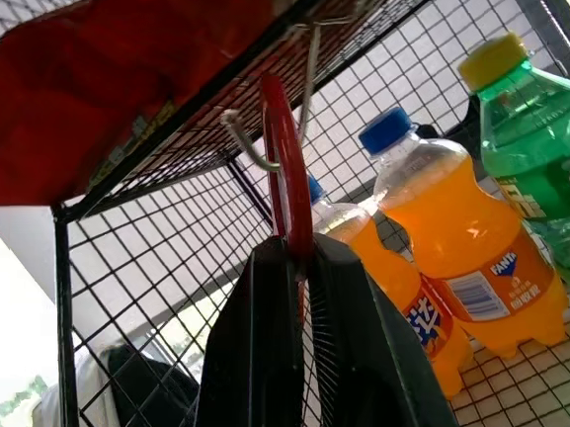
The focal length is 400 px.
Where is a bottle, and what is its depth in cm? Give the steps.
Location: (503, 292)
Endpoints: (377, 118), (543, 343)
Apparent span = √((543 - 377)² + (343 - 118)²) = 280 px
True span ≈ 15.4 cm
Depth = focal length × true span / apparent span = 400 × 15.4 / 280 = 22.0 cm
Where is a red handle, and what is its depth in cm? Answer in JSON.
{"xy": [298, 228], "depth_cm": 8.7}
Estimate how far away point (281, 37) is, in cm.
9.8
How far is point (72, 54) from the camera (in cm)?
8.6
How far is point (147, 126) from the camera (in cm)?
11.0
